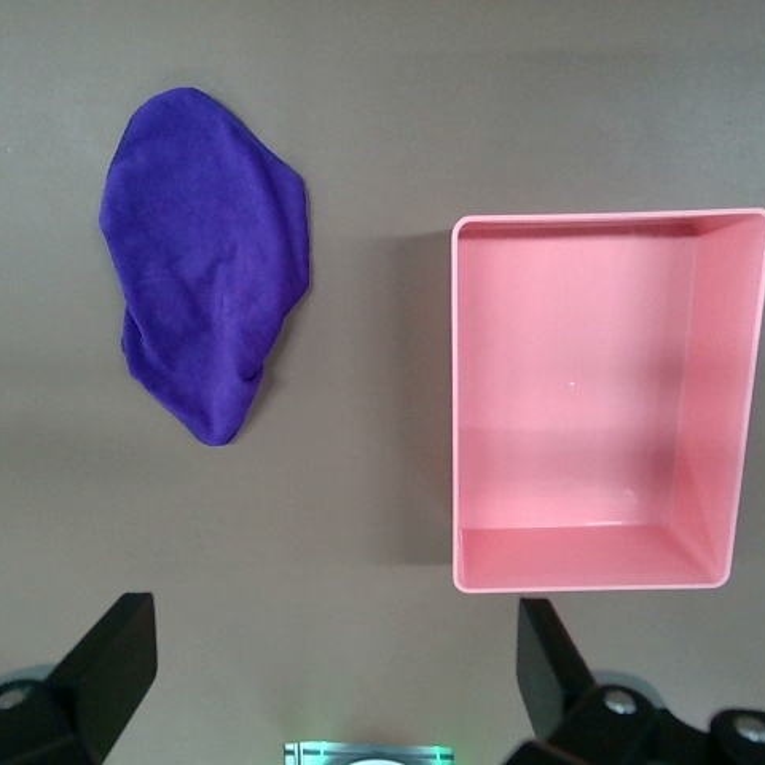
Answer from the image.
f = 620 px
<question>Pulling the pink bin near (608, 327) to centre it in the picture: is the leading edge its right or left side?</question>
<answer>left</answer>
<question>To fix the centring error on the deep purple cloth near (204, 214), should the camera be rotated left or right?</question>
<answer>left</answer>
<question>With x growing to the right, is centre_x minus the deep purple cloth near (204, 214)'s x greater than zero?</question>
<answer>yes</answer>
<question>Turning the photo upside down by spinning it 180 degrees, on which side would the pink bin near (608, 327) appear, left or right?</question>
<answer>left</answer>
